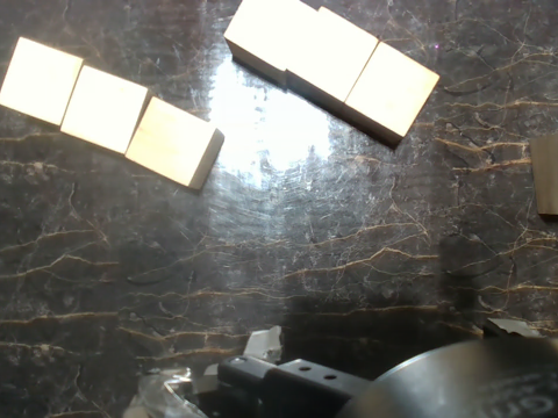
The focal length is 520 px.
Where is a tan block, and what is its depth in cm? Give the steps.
Location: (177, 143)
Opposite edges: (138, 126), (213, 162)
Apparent size = sqrt((213 - 138)^2 + (162 - 126)^2) = 83 px
Real size ≈ 6.3 cm
Depth = focal length * real size / apparent size = 520 * 6.3 / 83 = 39.5 cm
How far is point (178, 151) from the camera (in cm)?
37.7
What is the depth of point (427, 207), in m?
0.425
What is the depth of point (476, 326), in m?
0.427
